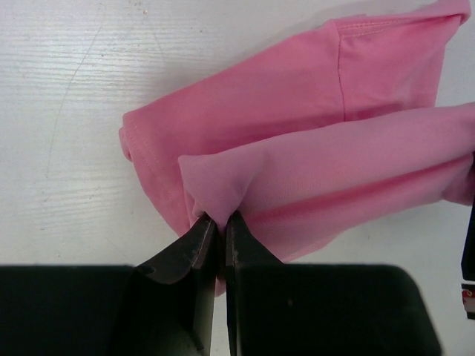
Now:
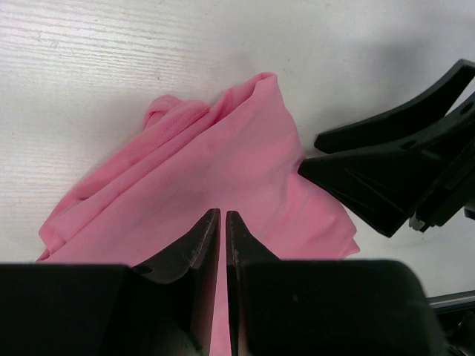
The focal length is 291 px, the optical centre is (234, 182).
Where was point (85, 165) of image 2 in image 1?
hidden
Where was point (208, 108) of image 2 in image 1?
hidden
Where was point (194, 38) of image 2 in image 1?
[84, 219]
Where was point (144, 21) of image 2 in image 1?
[34, 218]
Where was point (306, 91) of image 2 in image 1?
hidden
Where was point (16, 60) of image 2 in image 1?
out of view
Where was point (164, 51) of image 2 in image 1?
[59, 236]
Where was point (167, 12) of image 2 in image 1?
[53, 206]
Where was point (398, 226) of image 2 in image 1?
moved
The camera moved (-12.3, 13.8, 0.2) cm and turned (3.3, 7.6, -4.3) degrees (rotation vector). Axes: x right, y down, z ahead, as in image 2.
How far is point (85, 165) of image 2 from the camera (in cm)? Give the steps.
Same point in image 1: hidden, so can't triangulate
Depth: about 21.1 cm
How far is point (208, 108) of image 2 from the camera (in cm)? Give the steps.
Same point in image 1: hidden, so can't triangulate
Depth: about 20.7 cm
